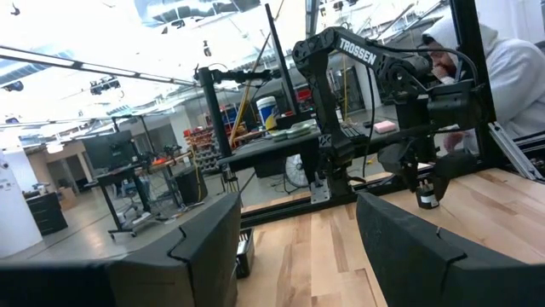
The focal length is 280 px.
The camera's distance to the surface at (382, 189) comes out to 70 centimeters.
The scene depth at the surface at (319, 61) is 66 centimeters.
When the surface at (362, 51) and the surface at (458, 239) are compared by distance to the camera, the closer is the surface at (458, 239).
Along the camera's viewing axis, the surface at (265, 262) is 56 centimeters out.
The camera is separated from the surface at (421, 210) by 57 centimeters.
From the viewpoint of this photo, the surface at (436, 172) is 53 centimeters away.
